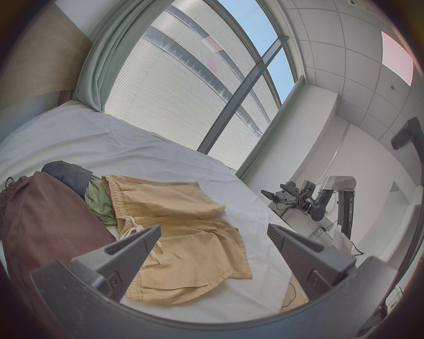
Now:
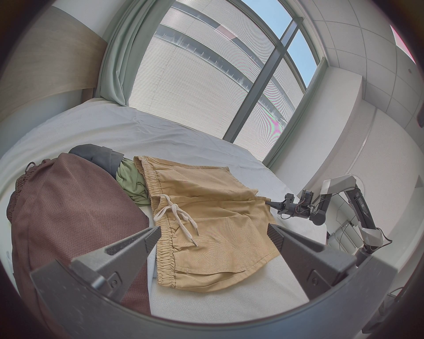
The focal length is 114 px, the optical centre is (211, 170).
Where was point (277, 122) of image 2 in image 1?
[253, 133]
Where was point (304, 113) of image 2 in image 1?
[277, 128]
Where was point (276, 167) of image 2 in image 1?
[249, 178]
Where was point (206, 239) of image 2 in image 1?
[170, 257]
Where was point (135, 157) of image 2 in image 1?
[103, 177]
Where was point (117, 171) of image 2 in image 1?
[85, 191]
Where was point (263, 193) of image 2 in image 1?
[232, 206]
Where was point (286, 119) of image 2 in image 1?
[261, 131]
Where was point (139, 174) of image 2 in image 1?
[106, 195]
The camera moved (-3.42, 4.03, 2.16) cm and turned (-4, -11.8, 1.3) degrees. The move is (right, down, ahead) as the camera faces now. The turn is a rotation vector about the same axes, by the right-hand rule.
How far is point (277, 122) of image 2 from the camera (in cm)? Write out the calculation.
In image 1: (253, 133)
Lens distortion: too large to triangulate
Depth by eye ≈ 171.1 cm
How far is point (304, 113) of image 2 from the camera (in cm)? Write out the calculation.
In image 1: (277, 128)
Lens distortion: too large to triangulate
Depth by eye ≈ 160.1 cm
